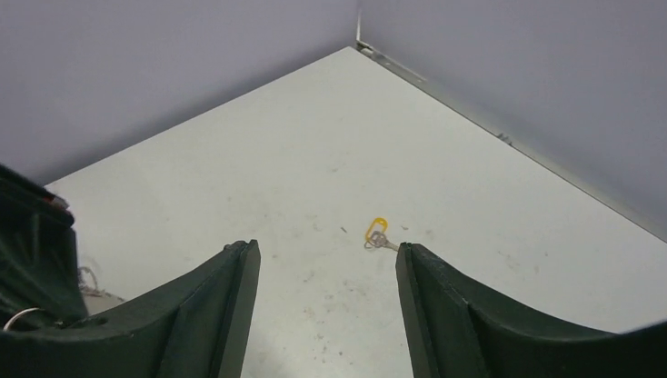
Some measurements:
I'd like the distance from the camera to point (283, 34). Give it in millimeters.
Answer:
828 millimeters
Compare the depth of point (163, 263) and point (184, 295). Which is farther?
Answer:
point (163, 263)
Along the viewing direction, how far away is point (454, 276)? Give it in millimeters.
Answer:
105 millimeters
